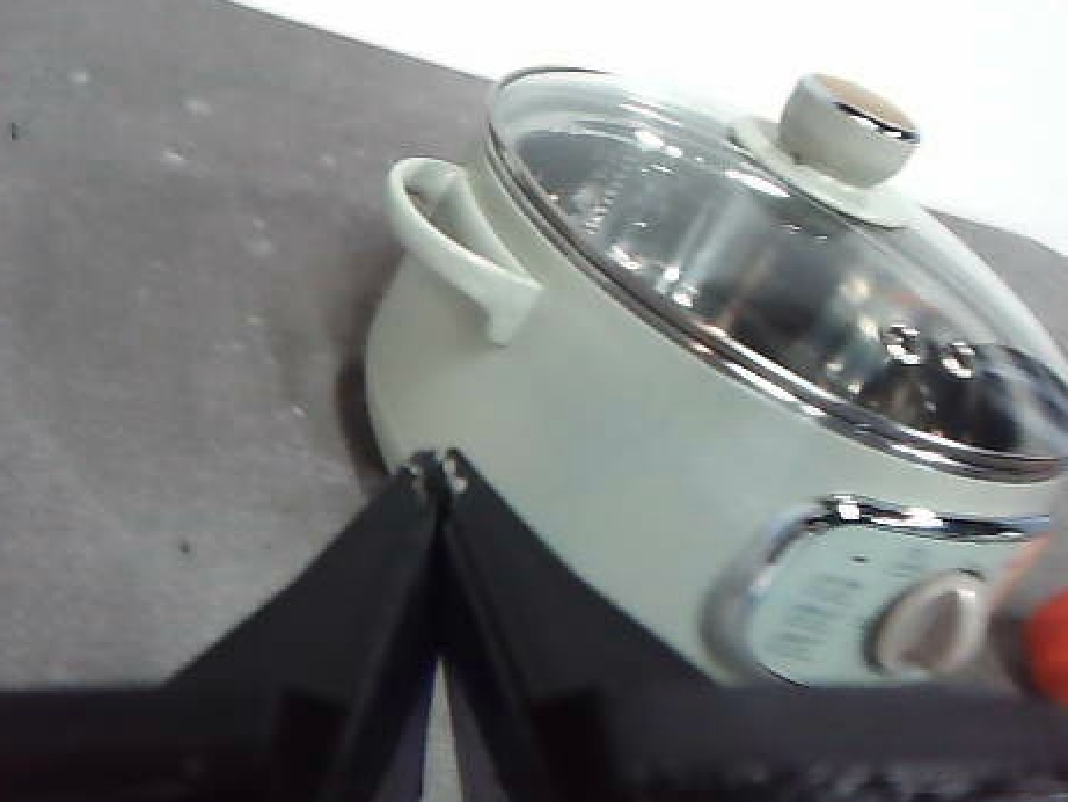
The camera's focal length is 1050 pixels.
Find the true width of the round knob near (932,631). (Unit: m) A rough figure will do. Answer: 0.03 metres
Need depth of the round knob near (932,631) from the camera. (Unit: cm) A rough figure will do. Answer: 31 centimetres
